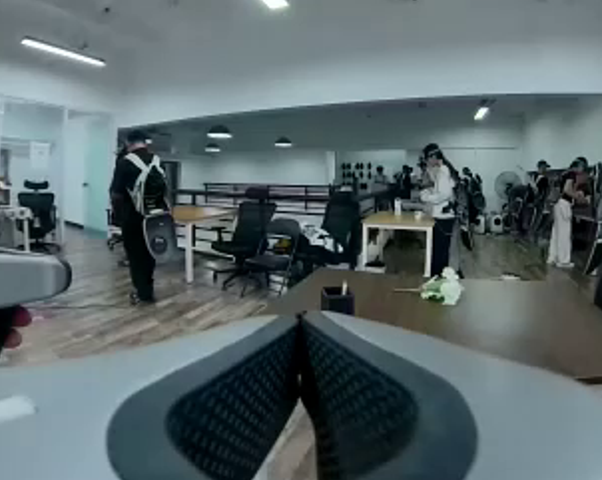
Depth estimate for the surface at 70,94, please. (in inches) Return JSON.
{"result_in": 158.6}

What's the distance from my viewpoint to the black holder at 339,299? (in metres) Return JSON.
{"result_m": 0.993}

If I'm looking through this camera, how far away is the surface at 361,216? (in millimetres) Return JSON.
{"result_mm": 3679}

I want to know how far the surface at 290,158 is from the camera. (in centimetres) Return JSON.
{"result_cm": 536.1}

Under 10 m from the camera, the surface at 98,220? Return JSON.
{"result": true}

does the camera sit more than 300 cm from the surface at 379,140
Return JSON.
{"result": true}

